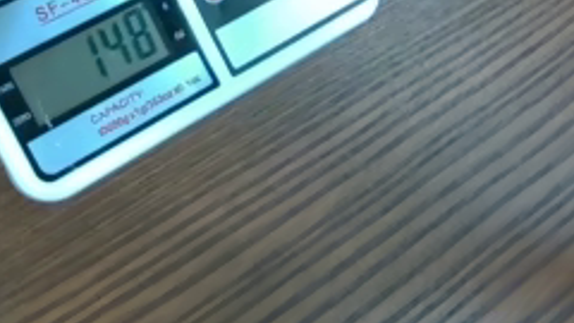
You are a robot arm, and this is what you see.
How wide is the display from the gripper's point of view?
About 2.0 cm.

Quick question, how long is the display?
Maybe 4.9 cm.

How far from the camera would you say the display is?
The camera is 24.6 cm from the display.

